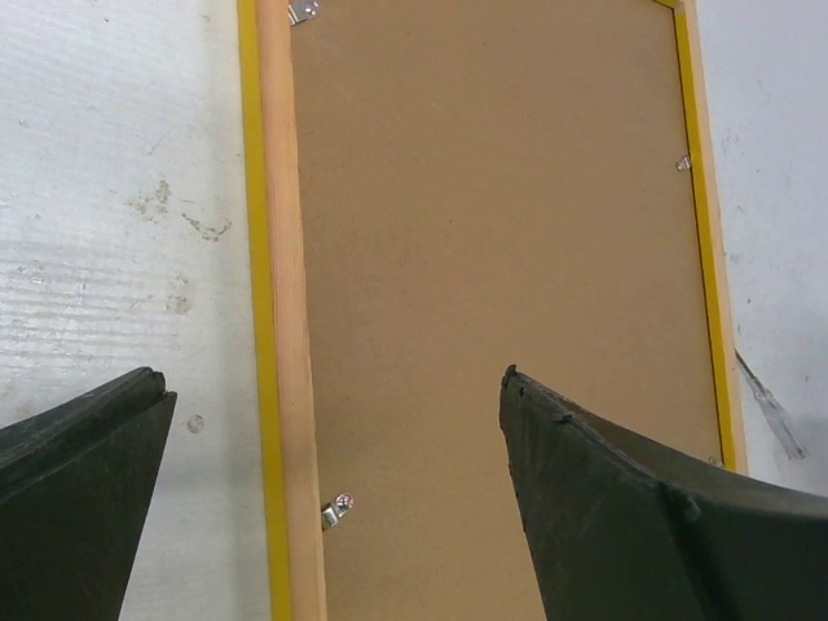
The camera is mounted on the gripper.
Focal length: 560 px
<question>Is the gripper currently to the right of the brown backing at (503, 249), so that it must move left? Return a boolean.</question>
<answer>false</answer>
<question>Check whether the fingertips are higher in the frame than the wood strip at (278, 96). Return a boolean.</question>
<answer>false</answer>
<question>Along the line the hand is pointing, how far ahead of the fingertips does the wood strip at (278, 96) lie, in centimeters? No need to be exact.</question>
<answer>13</answer>
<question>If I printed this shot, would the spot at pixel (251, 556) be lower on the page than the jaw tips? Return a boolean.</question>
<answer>true</answer>
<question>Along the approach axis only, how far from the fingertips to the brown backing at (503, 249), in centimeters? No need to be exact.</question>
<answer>13</answer>
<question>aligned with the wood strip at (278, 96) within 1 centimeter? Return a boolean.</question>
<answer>false</answer>
